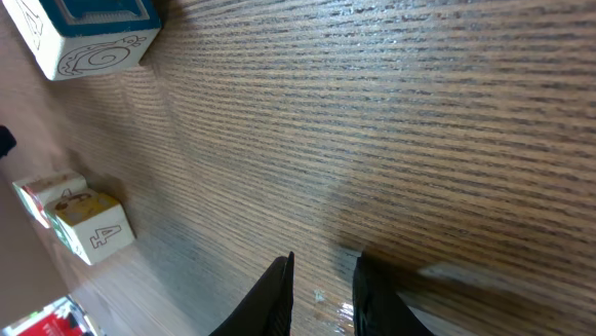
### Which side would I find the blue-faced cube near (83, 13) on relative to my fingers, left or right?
Hmm, left.

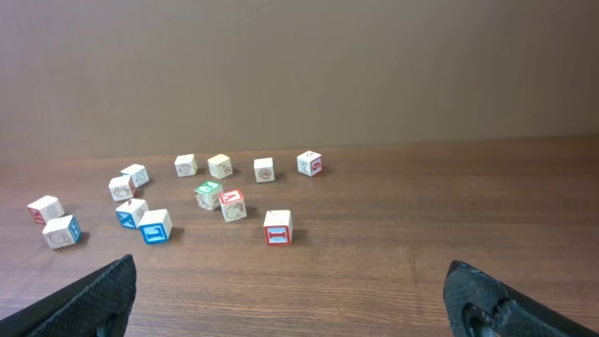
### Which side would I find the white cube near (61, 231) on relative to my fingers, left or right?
Hmm, left.

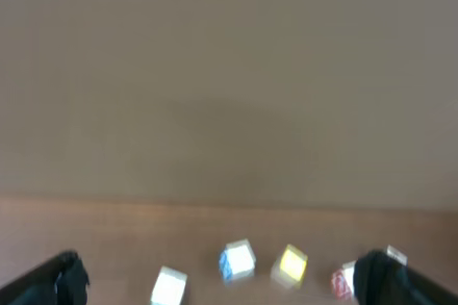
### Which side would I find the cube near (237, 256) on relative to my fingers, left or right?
Hmm, right.

